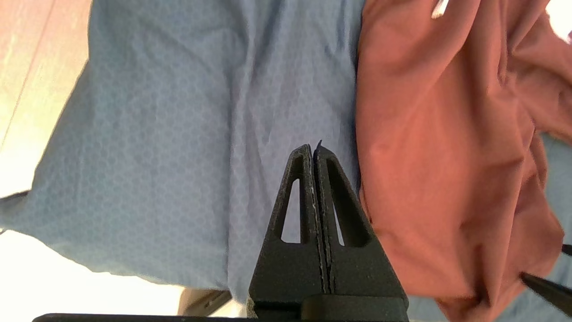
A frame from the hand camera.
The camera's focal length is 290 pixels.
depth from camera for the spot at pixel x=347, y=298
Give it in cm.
That's 6.7 cm.
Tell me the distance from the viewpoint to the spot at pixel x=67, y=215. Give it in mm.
I'd say 229 mm.
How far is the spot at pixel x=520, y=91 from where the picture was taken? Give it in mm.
Approximately 307 mm.
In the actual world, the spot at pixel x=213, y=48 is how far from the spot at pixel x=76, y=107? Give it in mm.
Close to 116 mm.
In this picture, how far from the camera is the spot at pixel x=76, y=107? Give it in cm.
Approximately 22.3 cm.
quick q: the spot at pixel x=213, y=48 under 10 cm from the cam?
No.
